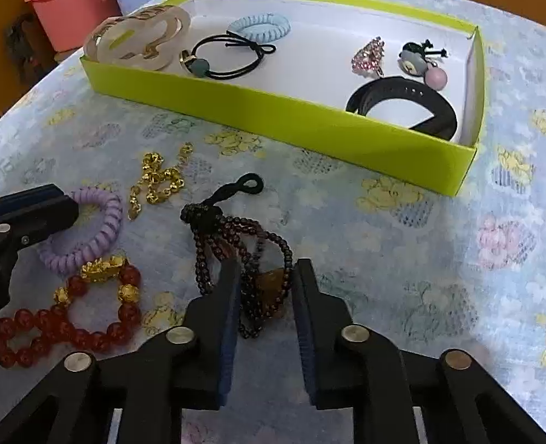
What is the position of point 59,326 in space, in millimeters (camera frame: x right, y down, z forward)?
(-92, 48, 121)

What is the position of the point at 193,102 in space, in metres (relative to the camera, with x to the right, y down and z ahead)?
(-0.047, -0.070, 0.187)

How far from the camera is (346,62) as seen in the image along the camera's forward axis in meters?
0.218

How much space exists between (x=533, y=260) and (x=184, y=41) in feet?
0.980

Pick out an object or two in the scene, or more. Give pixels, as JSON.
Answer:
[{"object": "hair tie", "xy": [106, 224]}, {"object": "dark bead bracelet", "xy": [212, 234]}]

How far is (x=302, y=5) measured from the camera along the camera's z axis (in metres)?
0.247

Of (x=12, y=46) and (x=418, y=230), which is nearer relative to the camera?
(x=418, y=230)

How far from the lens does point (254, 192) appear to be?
6.34 inches

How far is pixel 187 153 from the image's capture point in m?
0.182

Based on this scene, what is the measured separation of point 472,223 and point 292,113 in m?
0.102

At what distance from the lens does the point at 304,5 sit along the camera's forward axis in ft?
0.810

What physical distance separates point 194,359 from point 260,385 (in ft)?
0.168

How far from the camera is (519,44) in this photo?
0.232 m

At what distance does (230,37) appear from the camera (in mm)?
240

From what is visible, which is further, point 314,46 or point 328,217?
point 314,46

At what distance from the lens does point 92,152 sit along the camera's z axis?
0.194 meters

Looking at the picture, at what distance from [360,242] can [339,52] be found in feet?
0.523

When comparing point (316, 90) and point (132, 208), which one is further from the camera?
point (316, 90)
